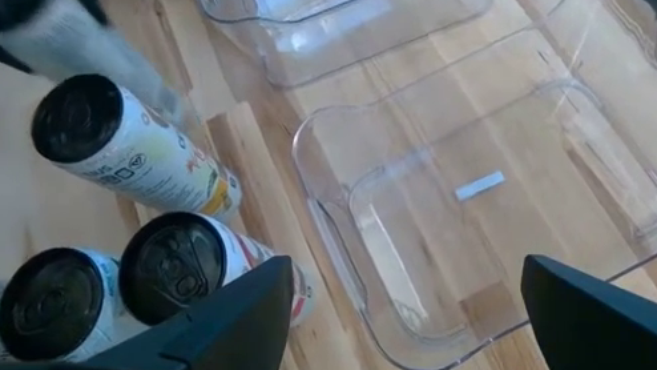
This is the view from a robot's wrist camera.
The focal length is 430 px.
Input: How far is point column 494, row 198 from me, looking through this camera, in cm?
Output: It's 33.5 centimeters away.
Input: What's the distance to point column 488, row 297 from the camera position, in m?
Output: Maybe 0.312 meters.
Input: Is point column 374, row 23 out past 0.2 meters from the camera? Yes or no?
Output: Yes
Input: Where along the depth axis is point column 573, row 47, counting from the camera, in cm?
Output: Estimated at 36.1 centimeters.
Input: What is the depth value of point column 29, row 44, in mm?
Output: The camera is 278 millimeters from point column 29, row 44.
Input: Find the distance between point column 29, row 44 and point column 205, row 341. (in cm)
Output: I get 28.7 centimeters.
